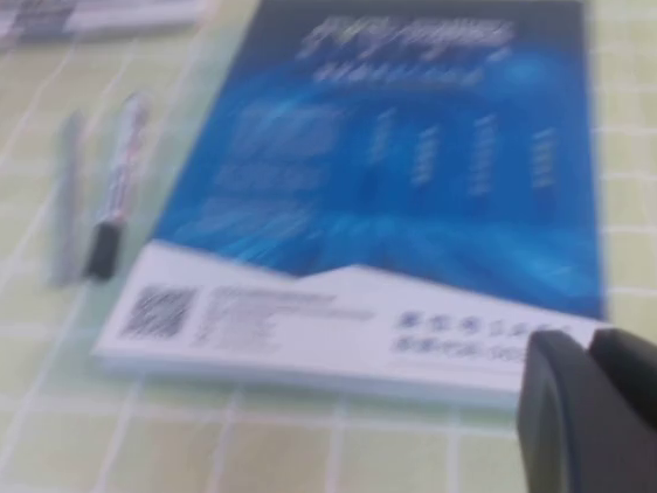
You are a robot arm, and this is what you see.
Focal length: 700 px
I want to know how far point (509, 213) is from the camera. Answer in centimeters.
33.5 cm.
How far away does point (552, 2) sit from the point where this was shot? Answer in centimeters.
45.6 cm.
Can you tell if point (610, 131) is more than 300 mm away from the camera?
Yes.
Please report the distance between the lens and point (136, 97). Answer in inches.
18.0 in.
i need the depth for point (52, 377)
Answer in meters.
0.329 m.
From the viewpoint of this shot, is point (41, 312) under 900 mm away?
Yes.
